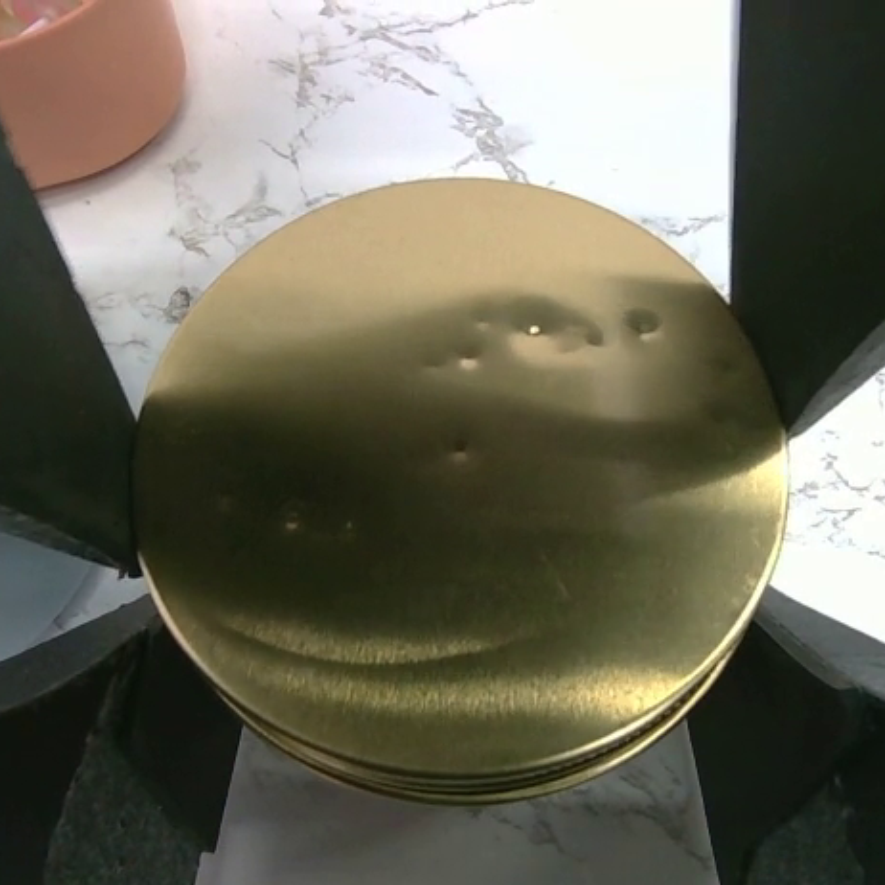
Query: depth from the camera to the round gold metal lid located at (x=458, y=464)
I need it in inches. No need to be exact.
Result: 4 inches.
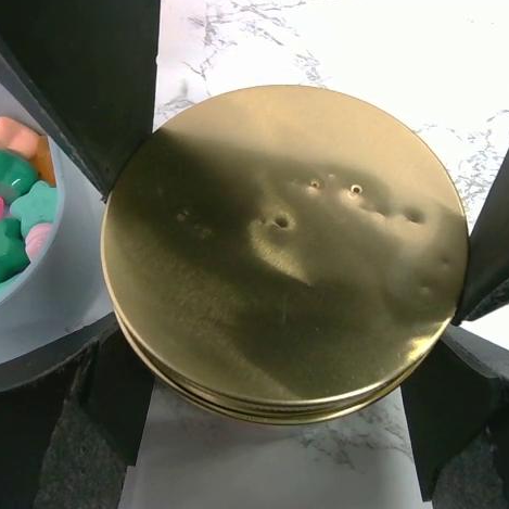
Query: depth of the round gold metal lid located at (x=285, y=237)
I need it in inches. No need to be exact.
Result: 4 inches.
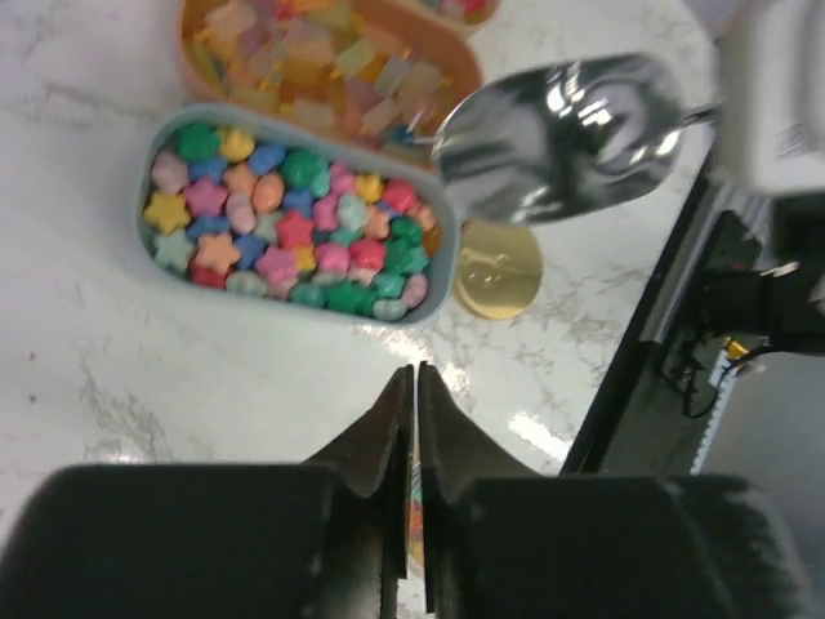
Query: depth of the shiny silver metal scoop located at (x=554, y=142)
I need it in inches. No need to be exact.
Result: 9 inches.
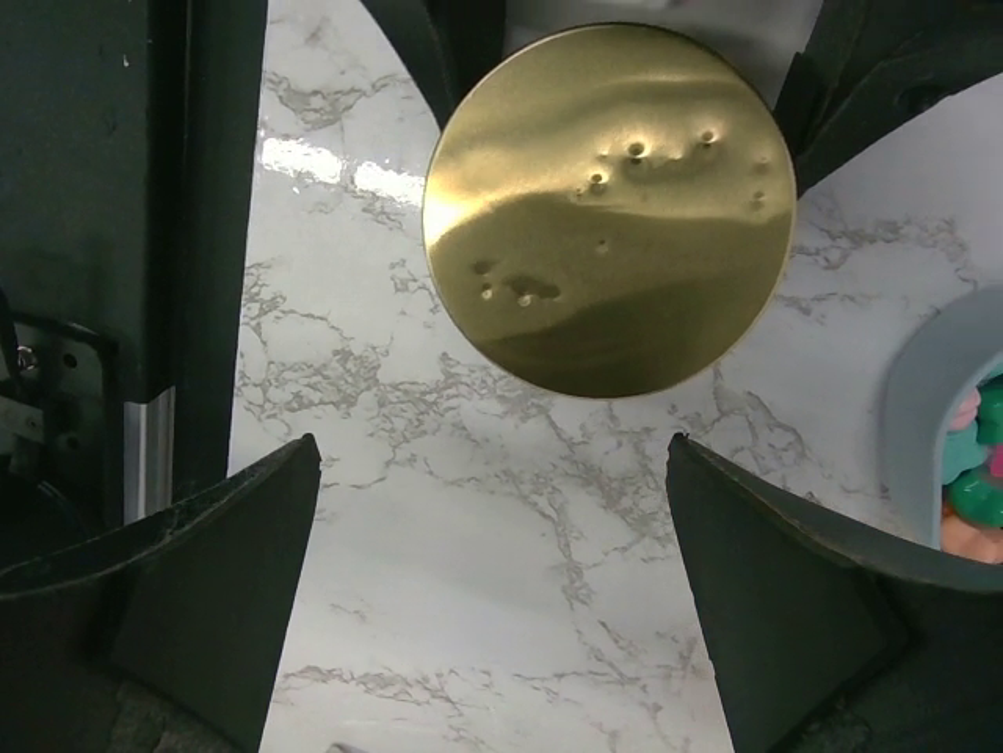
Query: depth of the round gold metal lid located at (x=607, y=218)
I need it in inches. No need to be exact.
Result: 5 inches.
